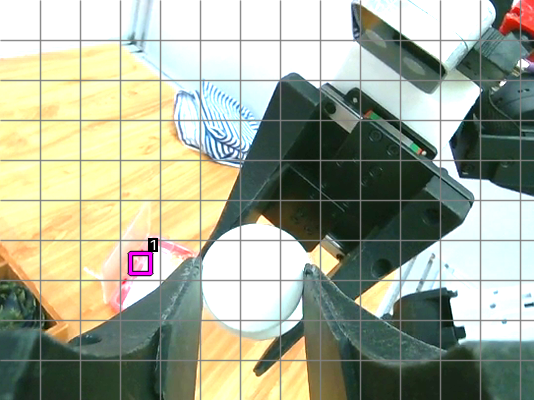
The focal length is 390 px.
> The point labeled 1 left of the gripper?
Yes.
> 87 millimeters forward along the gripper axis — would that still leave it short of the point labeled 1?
Yes.
